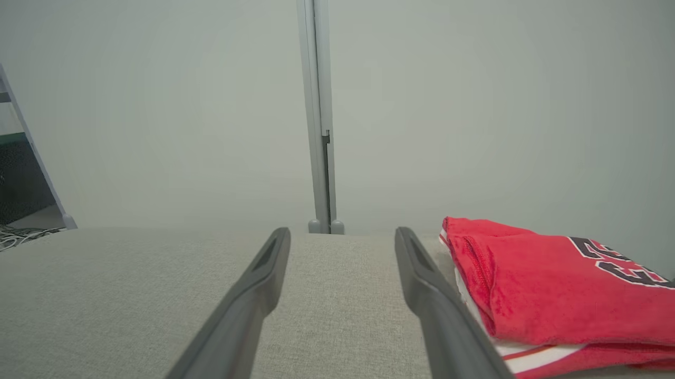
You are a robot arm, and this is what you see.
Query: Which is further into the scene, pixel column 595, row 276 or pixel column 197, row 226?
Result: As for pixel column 595, row 276 and pixel column 197, row 226, the farther away is pixel column 197, row 226.
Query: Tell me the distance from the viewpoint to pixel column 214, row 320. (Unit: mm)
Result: Pixel column 214, row 320 appears at a camera distance of 64 millimetres.
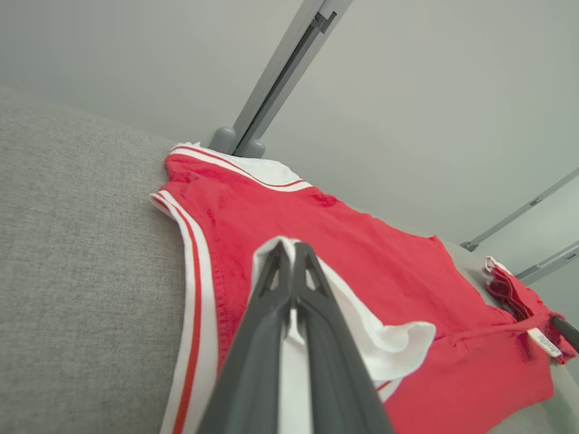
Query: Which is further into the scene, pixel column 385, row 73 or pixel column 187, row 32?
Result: As for pixel column 385, row 73 and pixel column 187, row 32, the farther away is pixel column 385, row 73.
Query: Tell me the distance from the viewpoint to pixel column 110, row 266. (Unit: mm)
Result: Pixel column 110, row 266 appears at a camera distance of 144 millimetres.
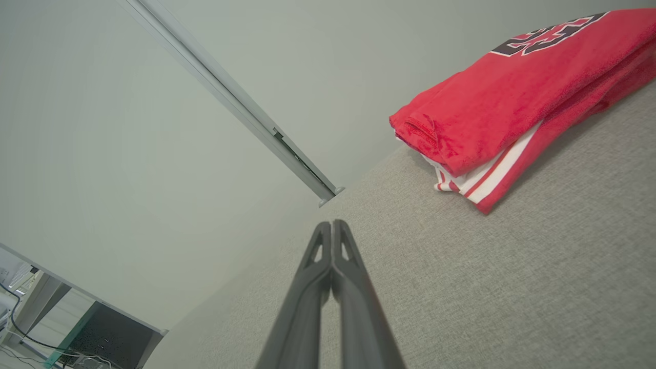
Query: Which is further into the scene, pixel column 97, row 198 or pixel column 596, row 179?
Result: As for pixel column 97, row 198 and pixel column 596, row 179, the farther away is pixel column 97, row 198.
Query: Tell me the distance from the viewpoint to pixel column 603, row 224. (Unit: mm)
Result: Pixel column 603, row 224 appears at a camera distance of 143 millimetres.
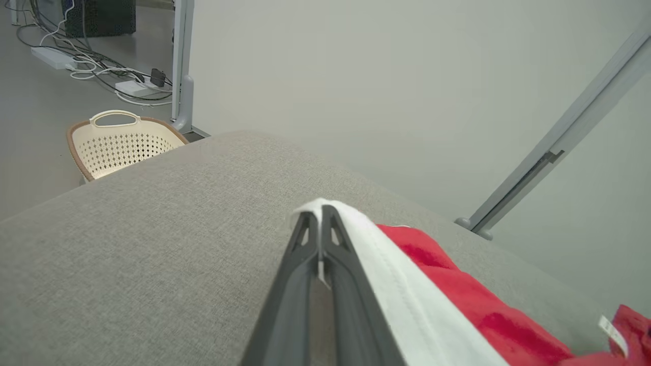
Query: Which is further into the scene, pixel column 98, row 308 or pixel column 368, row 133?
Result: As for pixel column 98, row 308 and pixel column 368, row 133, the farther away is pixel column 368, row 133.
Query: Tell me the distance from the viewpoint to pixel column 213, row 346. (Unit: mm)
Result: Pixel column 213, row 346 appears at a camera distance of 147 millimetres.
